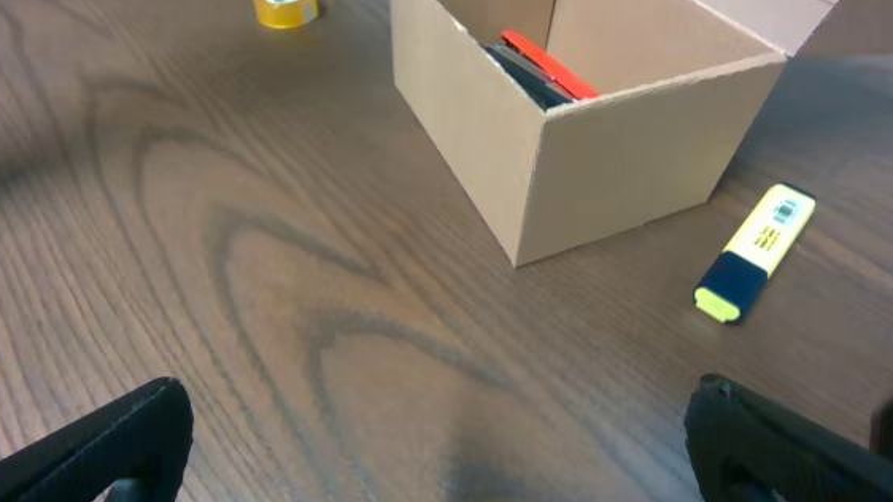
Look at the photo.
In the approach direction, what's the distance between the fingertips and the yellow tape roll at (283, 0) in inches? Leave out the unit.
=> 16.6
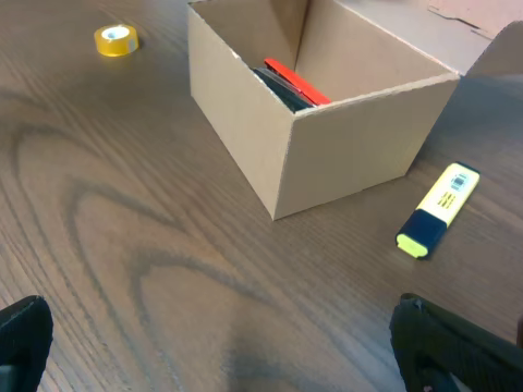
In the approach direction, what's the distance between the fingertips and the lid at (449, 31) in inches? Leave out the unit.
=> 11.6
